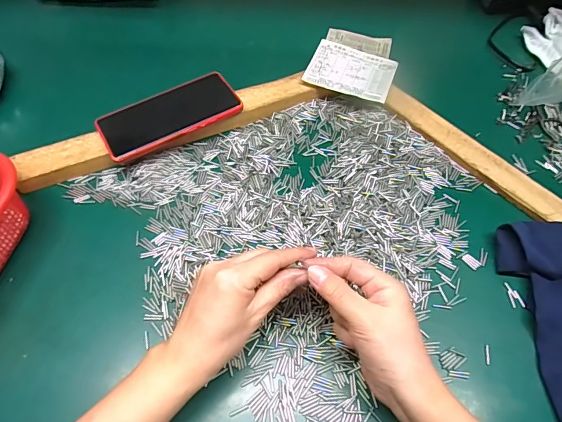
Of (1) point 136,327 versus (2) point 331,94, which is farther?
(2) point 331,94

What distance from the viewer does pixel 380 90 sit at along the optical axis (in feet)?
1.626

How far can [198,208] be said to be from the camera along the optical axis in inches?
17.11

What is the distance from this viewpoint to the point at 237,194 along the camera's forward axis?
0.442m

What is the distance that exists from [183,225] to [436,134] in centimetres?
32.1

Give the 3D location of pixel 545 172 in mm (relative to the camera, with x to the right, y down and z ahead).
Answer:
(315, -46, 462)

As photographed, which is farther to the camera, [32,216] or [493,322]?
[32,216]

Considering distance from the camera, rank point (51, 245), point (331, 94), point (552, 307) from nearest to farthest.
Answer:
point (552, 307)
point (51, 245)
point (331, 94)

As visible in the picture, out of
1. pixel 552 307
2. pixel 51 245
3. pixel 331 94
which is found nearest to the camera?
pixel 552 307

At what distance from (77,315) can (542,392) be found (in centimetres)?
43.1

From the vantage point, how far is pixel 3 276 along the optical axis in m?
0.392

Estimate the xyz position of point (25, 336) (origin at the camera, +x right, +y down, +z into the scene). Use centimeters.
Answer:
(-23.8, 11.7, 36.3)

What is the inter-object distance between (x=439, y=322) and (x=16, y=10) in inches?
29.90

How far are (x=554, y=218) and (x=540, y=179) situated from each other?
62 millimetres

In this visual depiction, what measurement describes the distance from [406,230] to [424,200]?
0.163ft

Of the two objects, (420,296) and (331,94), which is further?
(331,94)

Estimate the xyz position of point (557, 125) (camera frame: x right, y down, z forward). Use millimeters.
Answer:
(353, -109, 497)

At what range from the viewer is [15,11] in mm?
619

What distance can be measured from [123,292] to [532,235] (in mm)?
415

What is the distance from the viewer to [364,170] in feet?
1.497

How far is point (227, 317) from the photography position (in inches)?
11.11

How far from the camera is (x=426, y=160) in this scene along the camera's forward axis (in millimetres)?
469

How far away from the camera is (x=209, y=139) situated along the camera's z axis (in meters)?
0.485
